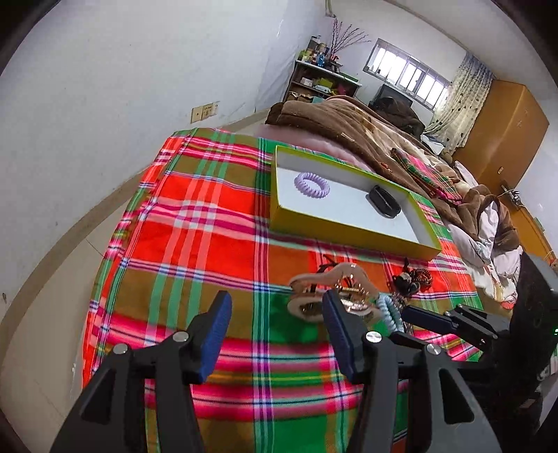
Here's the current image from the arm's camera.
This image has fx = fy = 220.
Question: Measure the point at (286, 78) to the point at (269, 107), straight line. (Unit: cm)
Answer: 40.6

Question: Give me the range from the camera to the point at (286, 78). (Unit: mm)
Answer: 1769

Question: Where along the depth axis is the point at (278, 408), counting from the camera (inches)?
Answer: 4.8

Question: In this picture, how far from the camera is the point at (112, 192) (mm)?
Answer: 708

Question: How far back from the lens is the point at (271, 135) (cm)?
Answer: 52.7

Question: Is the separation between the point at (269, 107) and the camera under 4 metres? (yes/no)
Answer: Yes

